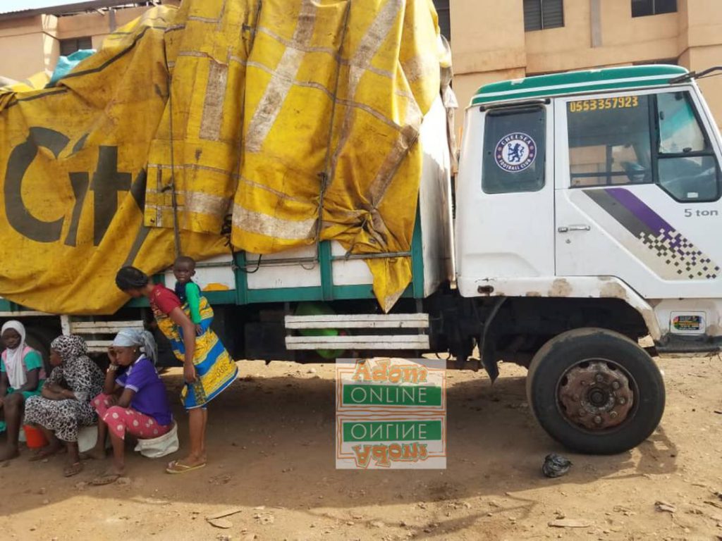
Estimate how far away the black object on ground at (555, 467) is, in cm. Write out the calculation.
Endpoints: (541, 465), (571, 465)
Physical span ≈ 17.8 cm
Span in pixels = 571 − 541 = 30 px
Focal length ≈ 590 px
Distance = focal length × physical span / span in pixels = 590 × 17.8 / 30 = 350.1 cm
